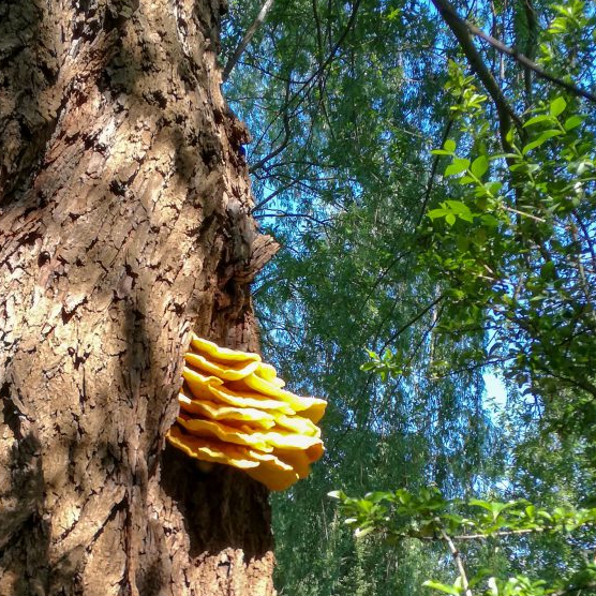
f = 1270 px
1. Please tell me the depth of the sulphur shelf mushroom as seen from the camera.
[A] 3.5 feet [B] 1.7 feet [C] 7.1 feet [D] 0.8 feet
C
